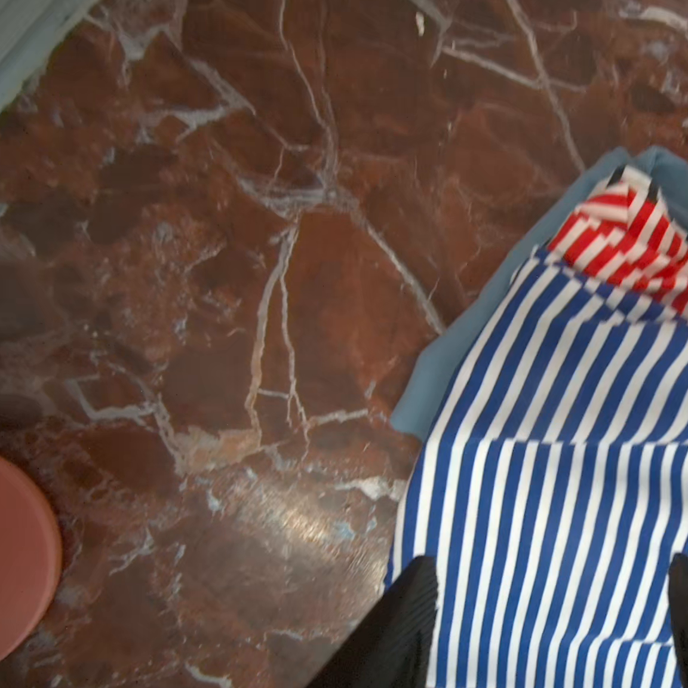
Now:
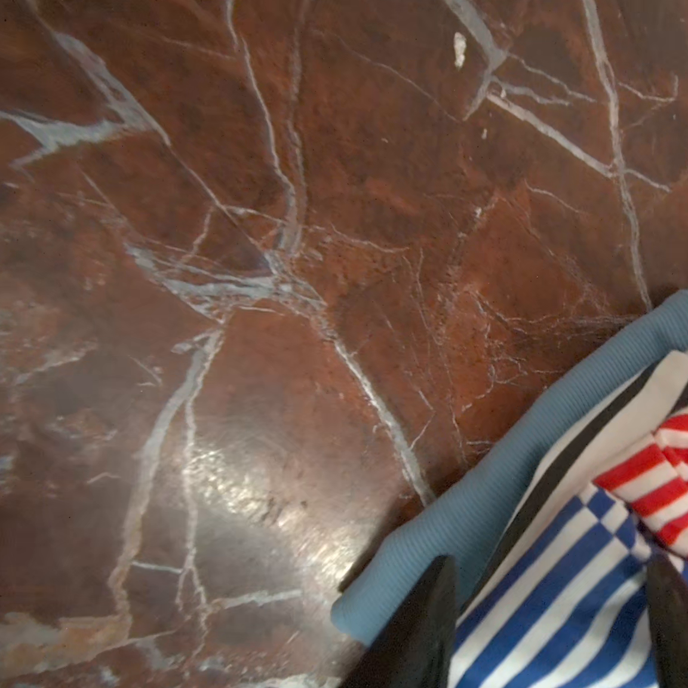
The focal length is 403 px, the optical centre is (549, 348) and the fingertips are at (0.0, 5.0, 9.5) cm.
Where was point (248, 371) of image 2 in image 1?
[316, 253]
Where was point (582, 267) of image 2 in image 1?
[531, 155]
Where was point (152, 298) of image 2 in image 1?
[254, 210]
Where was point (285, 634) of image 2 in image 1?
[361, 445]
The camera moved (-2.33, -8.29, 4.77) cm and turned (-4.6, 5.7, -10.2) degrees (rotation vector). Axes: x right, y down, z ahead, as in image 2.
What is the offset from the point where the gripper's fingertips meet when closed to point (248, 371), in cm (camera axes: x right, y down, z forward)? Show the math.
Same point in image 1: (316, 253)
Lens distortion: small
Corrected for the turn = (316, 253) rotated by (4.6, -5.7, 10.2) degrees = (278, 163)
Parallax in y = 163 - 371 = -208 px
Pixels from centre = 163 - 348 = -185 px
Depth = (focal length · move down - pixels from centre · move ahead) / parallax = (403 · (-8.29) - (-185) · 4.77) / (-208) = (-3340.87 - (-882.45)) / (-208) = -2458.42 / (-208) = 11.8 cm
Right of the camera = (x - centre x) · depth / focal length = (248 - 549) · 11.8 / 403 = -8.8 cm
Down from the camera = (y - centre y) · depth / focal length = (371 - 348) · 11.8 / 403 = 0.7 cm
Offset = (right, down, depth) - fingertips = (-8.8, 0.7, 11.8) - (0.0, 5.0, 9.5) = (-8.8, -4.3, 2.3) cm
Would the fingertips close on that exact spot? no
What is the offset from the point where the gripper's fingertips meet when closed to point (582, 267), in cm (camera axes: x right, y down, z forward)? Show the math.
Same point in image 1: (531, 155)
Lens distortion: small
Corrected for the turn = (531, 155) rotated by (4.6, -5.7, 10.2) degrees = (528, 109)
Parallax in y = 109 - 267 = -158 px
Pixels from centre = 109 - 348 = -239 px
Depth = (focal length · move down - pixels from centre · move ahead) / parallax = (403 · (-8.29) - (-239) · 4.77) / (-158) = (-3340.87 - (-1140.03)) / (-158) = -2200.84 / (-158) = 13.9 cm
Right of the camera ≈ 1.2 cm
Down from the camera ≈ -2.6 cm
Offset = (right, down, depth) - fingertips = (1.2, -2.6, 13.9) - (0.0, 5.0, 9.5) = (1.2, -7.6, 4.4) cm
Would the fingertips close on that exact spot? no
